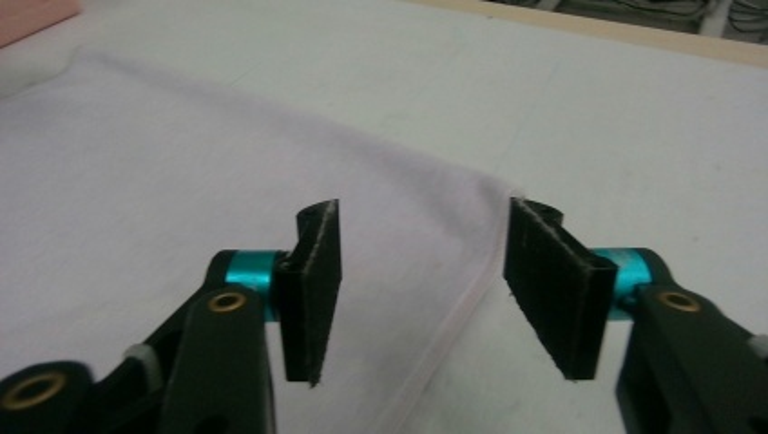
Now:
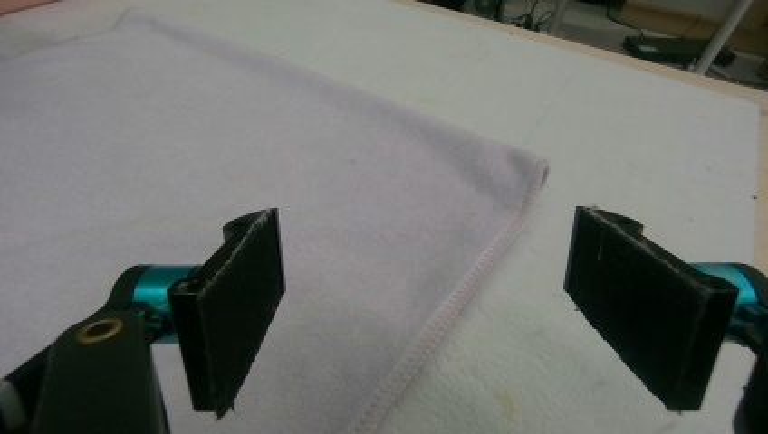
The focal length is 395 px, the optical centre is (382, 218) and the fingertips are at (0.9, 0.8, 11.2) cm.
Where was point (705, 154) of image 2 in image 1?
[714, 148]
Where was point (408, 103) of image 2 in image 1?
[372, 125]
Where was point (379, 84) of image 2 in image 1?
[341, 103]
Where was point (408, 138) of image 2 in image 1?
[369, 171]
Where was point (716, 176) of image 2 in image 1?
[726, 176]
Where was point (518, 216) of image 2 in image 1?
[490, 261]
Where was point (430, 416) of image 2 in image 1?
out of view
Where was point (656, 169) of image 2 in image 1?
[655, 174]
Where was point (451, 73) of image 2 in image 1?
[422, 78]
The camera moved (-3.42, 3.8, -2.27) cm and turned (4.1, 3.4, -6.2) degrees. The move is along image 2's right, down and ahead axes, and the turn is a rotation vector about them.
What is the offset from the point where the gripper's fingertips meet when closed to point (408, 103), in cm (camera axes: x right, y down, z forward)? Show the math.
Same point in image 1: (372, 125)
Lens distortion: small
With the camera's turn undone = (372, 125) rotated by (-4.1, -3.4, 6.2) degrees = (357, 152)
Parallax in x = 357 - 408 = -51 px
Pixels from centre = 357 - 382 = -25 px
Depth = (focal length × move right - pixels from centre × move ahead) / parallax = (395 × (-3.42) - (-25) × (-2.27)) / (-51) = (-1350.9 - 56.75) / (-51) = -1407.65 / (-51) = 27.6 cm
Right of the camera = (x - centre x) × depth / focal length = (408 - 382) × 27.6 / 395 = 1.8 cm
Down from the camera = (y - centre y) × depth / focal length = (103 - 218) × 27.6 / 395 = -8.0 cm
From the fingertips = (right, down, depth) - fingertips = (1.8, -8.0, 27.6) - (0.9, 0.8, 11.2) = (0.9, -8.8, 16.4) cm
Between the fingers? no
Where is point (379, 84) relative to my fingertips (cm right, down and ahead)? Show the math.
Same point in image 1: (341, 103)
Lens distortion: small
With the camera's turn undone = (341, 103) rotated by (-4.1, -3.4, 6.2) degrees = (329, 127)
Parallax in x = 329 - 379 = -50 px
Pixels from centre = 329 - 382 = -53 px
Depth = (focal length × move right - pixels from centre × move ahead) / parallax = (395 × (-3.42) - (-53) × (-2.27)) / (-50) = (-1350.9 - 120.31) / (-50) = -1471.21 / (-50) = 29.4 cm
Right of the camera = (x - centre x) × depth / focal length = (379 - 382) × 29.4 / 395 = -0.2 cm
Down from the camera = (y - centre y) × depth / focal length = (84 - 218) × 29.4 / 395 = -10.0 cm
From the fingertips = (right, down, depth) - fingertips = (-0.2, -10.0, 29.4) - (0.9, 0.8, 11.2) = (-1.1, -10.8, 18.2) cm
Between the fingers? no
